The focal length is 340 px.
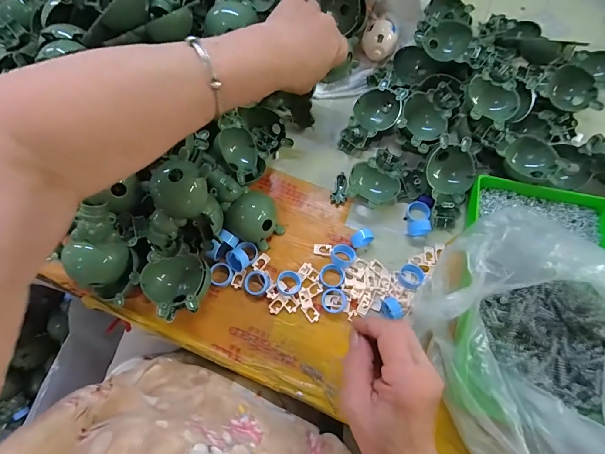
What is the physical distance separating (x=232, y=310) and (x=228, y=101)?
219 mm

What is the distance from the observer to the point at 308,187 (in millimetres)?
429

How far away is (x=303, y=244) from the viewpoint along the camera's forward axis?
400 millimetres

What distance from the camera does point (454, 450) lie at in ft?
1.07

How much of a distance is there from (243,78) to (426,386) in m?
0.28

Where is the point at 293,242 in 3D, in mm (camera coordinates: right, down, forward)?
(-11, 19, 401)

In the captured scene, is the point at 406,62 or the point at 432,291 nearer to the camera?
the point at 432,291

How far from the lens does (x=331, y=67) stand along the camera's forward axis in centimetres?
33.6

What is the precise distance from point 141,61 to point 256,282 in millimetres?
241

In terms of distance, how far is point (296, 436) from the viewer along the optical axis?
30.9cm

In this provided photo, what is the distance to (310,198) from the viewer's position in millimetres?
422

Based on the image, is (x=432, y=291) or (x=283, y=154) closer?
(x=432, y=291)

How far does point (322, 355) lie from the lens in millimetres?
353

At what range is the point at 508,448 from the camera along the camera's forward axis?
27.9 centimetres

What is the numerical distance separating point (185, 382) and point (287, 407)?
0.11m

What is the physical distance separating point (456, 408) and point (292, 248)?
0.23 m

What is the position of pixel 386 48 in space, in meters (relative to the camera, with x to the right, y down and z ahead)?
(0.114, -0.240, 0.455)

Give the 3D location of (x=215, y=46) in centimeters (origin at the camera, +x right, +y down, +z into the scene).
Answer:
(-6.7, -14.0, 26.2)

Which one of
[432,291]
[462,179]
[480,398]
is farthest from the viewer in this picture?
[462,179]

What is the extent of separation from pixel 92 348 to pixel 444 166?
591 millimetres

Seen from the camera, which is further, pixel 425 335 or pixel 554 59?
pixel 554 59

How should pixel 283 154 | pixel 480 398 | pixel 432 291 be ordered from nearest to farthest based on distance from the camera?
pixel 480 398 < pixel 432 291 < pixel 283 154

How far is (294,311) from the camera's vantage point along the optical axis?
1.217 ft
